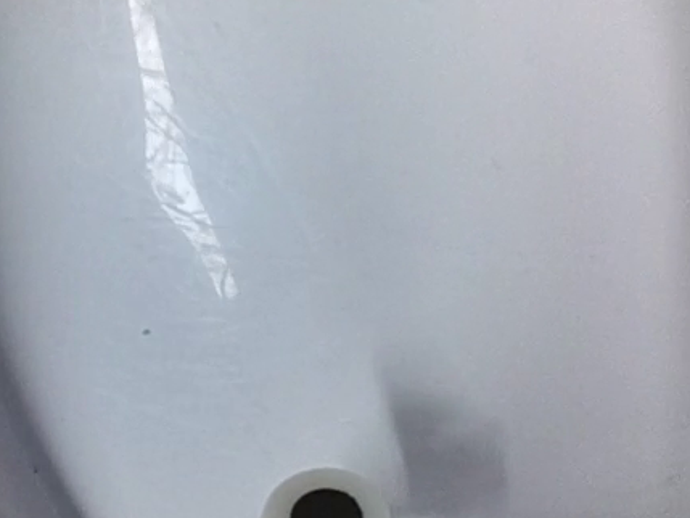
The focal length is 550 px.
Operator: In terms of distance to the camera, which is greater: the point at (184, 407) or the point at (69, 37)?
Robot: the point at (184, 407)
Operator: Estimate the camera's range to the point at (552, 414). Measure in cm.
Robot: 9.1 cm
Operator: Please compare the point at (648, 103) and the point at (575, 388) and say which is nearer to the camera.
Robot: the point at (648, 103)
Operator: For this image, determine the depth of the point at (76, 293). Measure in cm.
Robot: 9.8 cm
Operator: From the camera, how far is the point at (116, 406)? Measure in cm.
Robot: 10.9 cm
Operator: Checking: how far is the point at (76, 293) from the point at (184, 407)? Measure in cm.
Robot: 3.2 cm
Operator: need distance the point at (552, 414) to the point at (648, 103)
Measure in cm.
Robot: 5.6 cm
